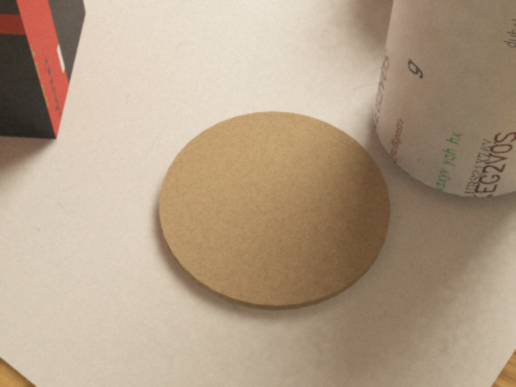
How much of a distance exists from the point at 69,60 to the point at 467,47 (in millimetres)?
171

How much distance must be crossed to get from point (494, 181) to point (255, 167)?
90 millimetres

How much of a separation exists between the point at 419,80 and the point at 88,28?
0.523ft

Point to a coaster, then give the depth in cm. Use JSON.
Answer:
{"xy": [274, 210], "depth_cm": 34.0}

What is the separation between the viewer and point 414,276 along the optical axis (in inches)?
12.97

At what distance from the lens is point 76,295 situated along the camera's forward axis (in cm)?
32.4

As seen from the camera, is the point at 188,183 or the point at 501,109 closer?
the point at 501,109

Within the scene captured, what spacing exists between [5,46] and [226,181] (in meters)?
0.094

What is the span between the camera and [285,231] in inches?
13.18

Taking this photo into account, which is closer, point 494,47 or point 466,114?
point 494,47

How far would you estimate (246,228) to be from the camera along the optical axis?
0.335m

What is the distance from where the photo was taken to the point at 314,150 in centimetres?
35.6

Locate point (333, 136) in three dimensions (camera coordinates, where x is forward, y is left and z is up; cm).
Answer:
(35.9, -3.0, 2.3)

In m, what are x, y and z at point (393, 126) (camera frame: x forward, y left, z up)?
(0.340, -0.051, 0.025)

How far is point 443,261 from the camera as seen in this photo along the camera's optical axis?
0.333m

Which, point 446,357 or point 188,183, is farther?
point 188,183

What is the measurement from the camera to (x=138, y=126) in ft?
1.202

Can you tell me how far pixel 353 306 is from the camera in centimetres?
32.2
